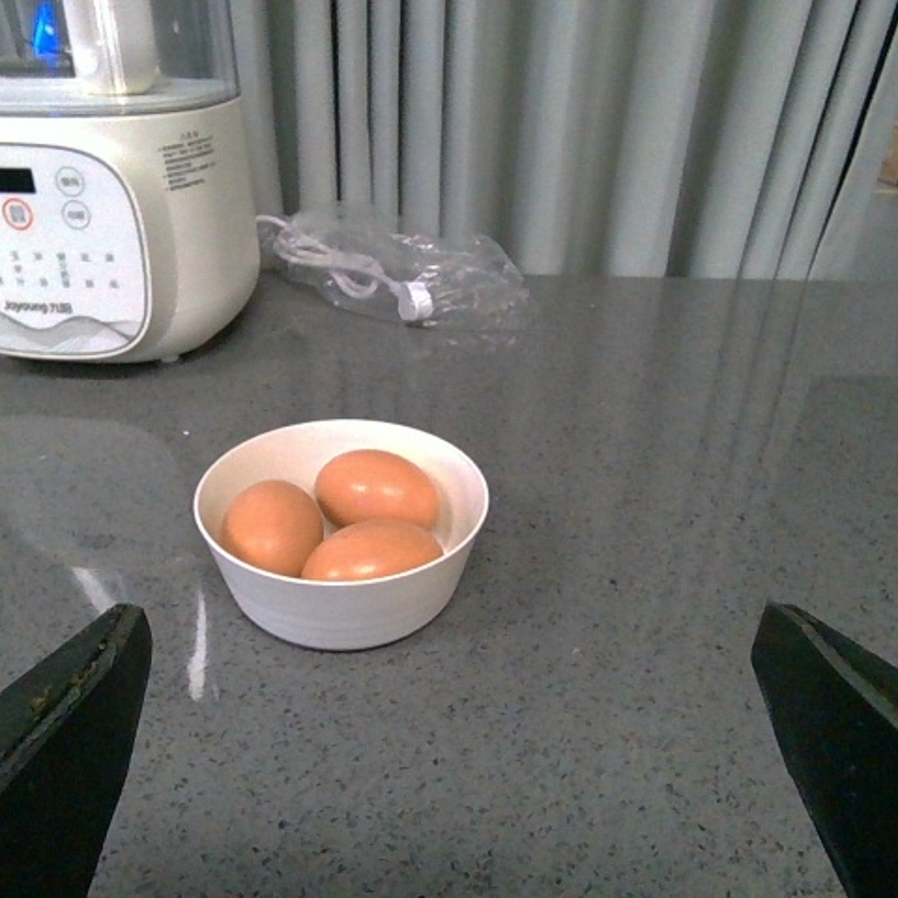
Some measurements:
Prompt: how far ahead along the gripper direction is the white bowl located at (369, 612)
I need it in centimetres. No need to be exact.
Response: 13

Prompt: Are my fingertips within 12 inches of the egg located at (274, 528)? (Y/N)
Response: Y.

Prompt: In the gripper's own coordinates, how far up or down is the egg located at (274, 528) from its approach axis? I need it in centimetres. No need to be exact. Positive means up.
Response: -10

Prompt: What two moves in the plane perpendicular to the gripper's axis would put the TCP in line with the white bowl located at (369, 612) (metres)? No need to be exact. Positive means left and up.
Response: (0.01, -0.12)

